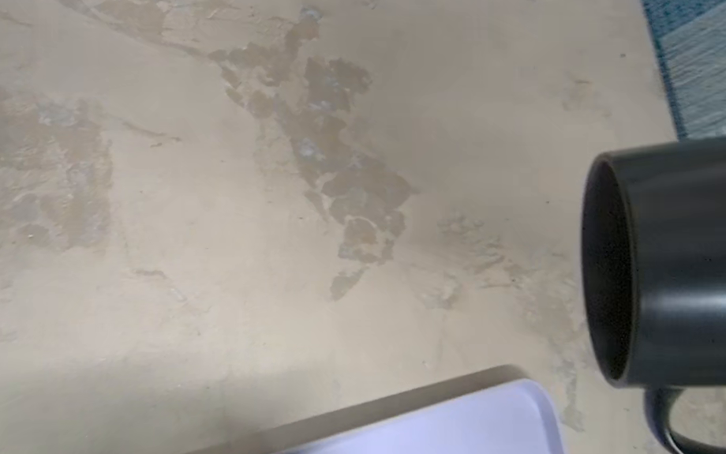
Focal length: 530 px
Query: How far is the surface at (489, 42) from me, looking through this camera? [metres] Answer in JSON.
Result: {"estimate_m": 0.542}
Query: Quick one: the surface at (129, 185) nearer the lens than the surface at (3, 385)? Answer in JSON.
Result: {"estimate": false}
Query: How far does the surface at (547, 129) lie from the point of view of this shot? [metres] Answer in JSON.
Result: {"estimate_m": 0.564}
Query: which of the surface at (313, 440) and the surface at (363, 120) does the camera see from farther away
Answer in JSON.
Result: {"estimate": "surface at (363, 120)"}
Query: Looking at this photo, what's the depth of the surface at (417, 5)? [metres] Answer in JSON.
Result: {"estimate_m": 0.490}
Query: Now find how far the surface at (129, 185) is from the surface at (547, 129). [metres] Answer in JSON.
Result: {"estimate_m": 0.413}
